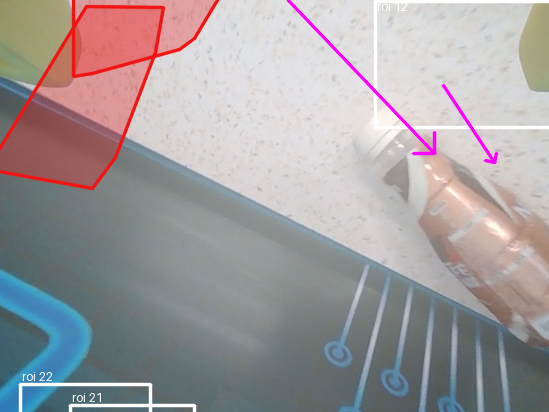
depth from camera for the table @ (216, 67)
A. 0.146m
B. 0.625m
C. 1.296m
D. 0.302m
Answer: D.
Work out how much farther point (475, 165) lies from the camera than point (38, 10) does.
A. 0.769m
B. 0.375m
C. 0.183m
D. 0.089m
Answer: C.
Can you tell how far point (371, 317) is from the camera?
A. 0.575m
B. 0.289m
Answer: B.
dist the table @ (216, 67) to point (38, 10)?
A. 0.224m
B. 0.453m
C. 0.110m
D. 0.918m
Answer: A.
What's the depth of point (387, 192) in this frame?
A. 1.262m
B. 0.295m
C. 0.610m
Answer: B.
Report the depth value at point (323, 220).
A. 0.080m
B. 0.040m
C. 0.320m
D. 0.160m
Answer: C.
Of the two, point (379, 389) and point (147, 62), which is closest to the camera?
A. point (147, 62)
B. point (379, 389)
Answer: B.
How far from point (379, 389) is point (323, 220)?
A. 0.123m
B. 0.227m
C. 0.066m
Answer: A.
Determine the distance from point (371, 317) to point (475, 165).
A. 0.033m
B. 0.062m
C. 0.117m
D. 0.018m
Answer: C.
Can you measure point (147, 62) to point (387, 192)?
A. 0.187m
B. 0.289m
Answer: A.
